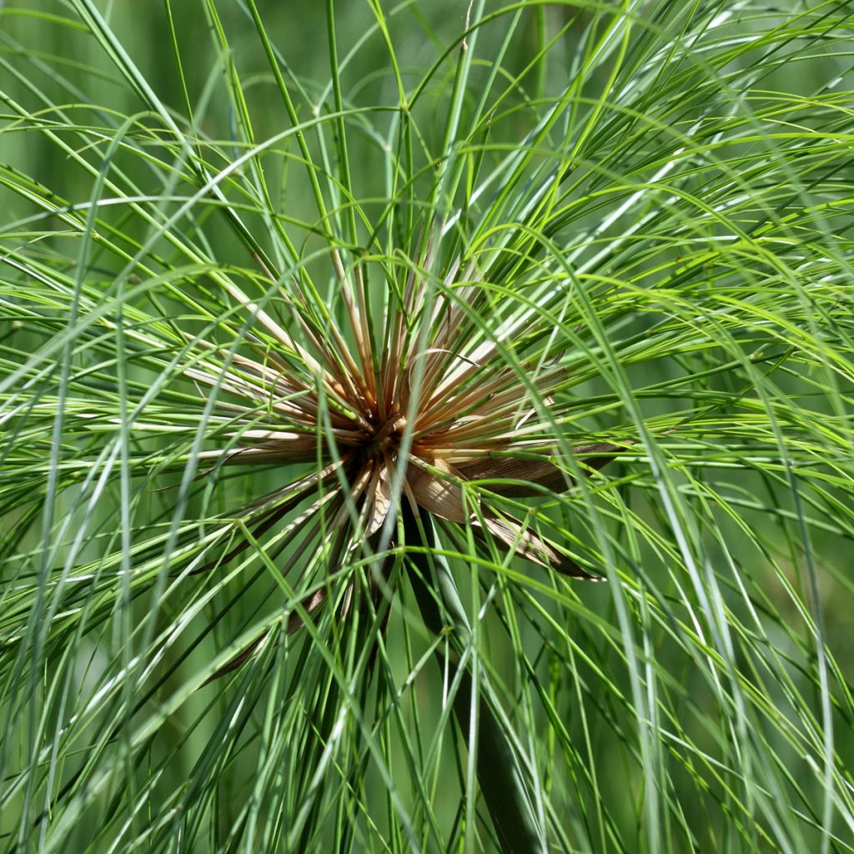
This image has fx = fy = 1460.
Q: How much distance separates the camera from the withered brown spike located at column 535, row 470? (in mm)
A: 477 millimetres
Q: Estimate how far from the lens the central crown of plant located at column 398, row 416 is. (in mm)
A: 496 millimetres
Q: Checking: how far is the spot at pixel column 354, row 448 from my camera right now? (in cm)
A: 50.5 centimetres
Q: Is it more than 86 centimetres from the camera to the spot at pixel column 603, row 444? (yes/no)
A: no
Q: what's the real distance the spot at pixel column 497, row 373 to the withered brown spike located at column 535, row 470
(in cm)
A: 4.6 centimetres
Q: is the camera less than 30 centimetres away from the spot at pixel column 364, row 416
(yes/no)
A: no
